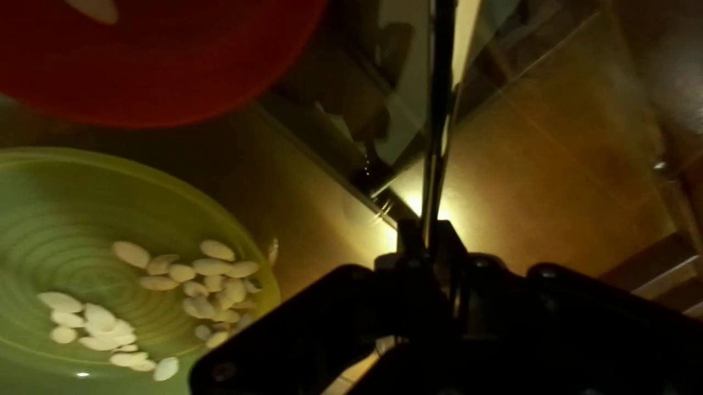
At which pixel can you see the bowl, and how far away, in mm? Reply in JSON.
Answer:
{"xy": [159, 71], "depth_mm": 137}

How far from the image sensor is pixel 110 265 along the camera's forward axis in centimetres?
20.8

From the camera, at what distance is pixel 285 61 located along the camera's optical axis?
0.127 m

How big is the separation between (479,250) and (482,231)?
0.026 meters

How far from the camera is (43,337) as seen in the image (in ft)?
0.761

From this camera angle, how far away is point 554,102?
0.302 m

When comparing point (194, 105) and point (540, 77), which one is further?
point (540, 77)

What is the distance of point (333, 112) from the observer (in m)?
0.269

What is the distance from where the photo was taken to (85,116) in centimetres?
11.7

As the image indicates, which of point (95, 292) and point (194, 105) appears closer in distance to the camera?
point (194, 105)

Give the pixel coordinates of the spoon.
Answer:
(438, 126)

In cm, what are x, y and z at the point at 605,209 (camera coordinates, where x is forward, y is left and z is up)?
(38.5, -24.0, -0.9)

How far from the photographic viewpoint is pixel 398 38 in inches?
9.80

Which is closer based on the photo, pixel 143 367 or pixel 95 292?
pixel 95 292

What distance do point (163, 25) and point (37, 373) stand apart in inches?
9.47

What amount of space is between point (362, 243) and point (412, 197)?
0.062 metres

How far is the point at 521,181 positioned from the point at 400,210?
11.1 cm

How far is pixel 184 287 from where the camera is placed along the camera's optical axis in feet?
0.734

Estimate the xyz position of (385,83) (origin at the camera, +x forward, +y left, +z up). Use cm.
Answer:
(26.5, -2.1, 7.6)
